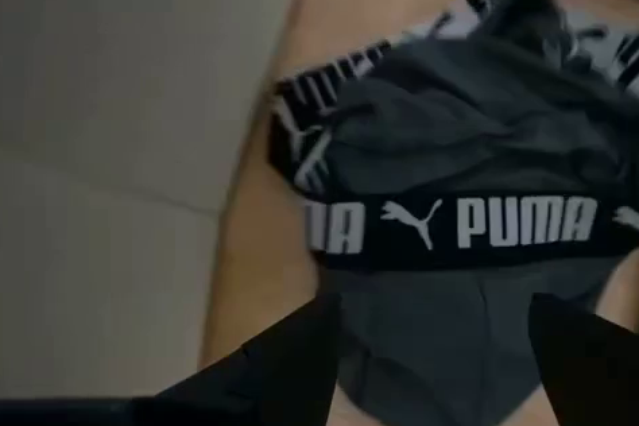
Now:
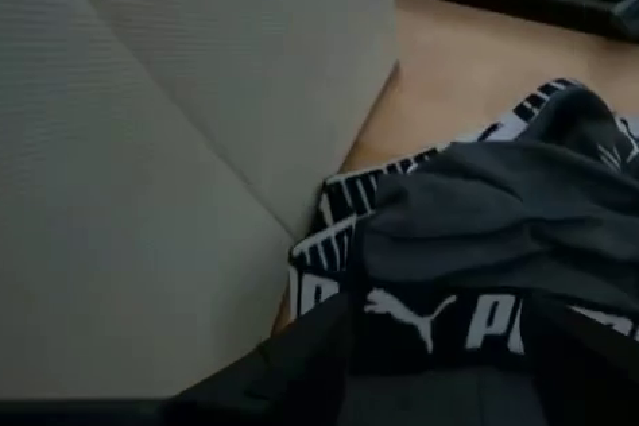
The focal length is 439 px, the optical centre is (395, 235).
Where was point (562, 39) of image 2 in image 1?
out of view
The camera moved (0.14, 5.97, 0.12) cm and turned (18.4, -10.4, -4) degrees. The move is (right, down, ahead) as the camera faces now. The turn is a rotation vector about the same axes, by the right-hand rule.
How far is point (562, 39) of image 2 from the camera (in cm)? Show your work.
Same point in image 1: out of view, so can't triangulate
Estimated depth ≈ 29.2 cm
